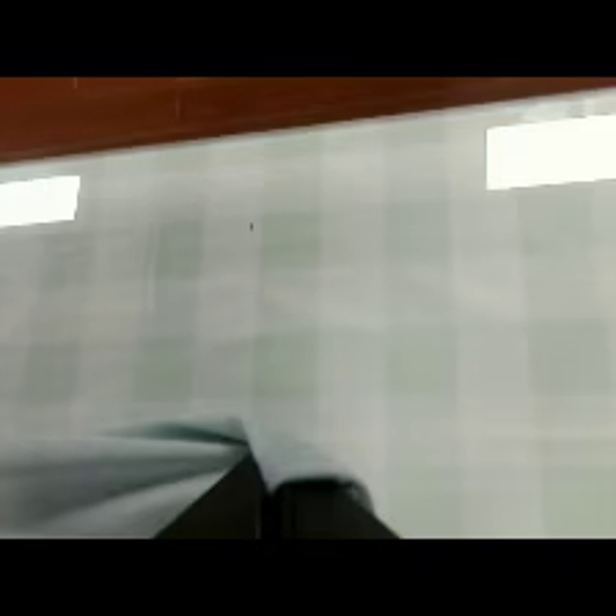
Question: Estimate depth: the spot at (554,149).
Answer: 384 mm

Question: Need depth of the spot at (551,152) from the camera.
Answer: 384 mm

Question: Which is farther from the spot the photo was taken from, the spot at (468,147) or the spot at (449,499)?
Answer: the spot at (468,147)

